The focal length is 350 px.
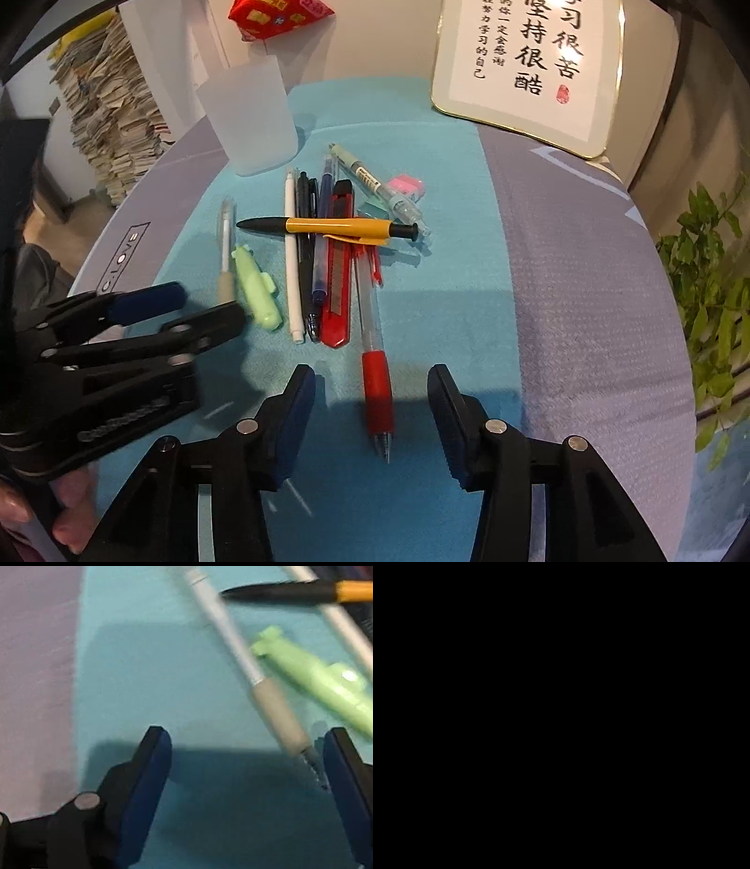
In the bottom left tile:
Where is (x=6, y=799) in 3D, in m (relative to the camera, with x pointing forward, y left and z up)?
(0.128, 0.076, -0.037)

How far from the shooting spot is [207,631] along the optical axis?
5.69 inches

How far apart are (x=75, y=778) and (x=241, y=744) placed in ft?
0.217

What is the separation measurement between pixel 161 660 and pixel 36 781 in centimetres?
7.4

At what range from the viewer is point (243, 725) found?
131 millimetres

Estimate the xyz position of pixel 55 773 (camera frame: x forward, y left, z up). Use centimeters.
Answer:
(13.0, 5.3, -2.4)

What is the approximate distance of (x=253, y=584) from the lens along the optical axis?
14.2 cm

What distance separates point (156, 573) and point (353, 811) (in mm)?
134

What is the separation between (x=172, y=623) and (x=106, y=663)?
0.112 ft

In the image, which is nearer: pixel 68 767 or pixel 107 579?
pixel 68 767

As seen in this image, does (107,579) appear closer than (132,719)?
No

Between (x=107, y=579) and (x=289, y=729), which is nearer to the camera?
(x=289, y=729)

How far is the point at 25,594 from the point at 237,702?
122 mm

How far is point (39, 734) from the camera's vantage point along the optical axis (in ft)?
0.445

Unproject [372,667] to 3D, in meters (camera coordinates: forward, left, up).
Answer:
(0.128, -0.078, 0.019)

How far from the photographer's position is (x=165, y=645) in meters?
0.144

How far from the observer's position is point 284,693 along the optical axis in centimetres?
13.4

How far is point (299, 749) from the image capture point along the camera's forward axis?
0.407 ft

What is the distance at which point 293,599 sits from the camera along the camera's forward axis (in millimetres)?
137

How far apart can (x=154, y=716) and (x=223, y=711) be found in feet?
0.088

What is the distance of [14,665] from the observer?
14.6 centimetres
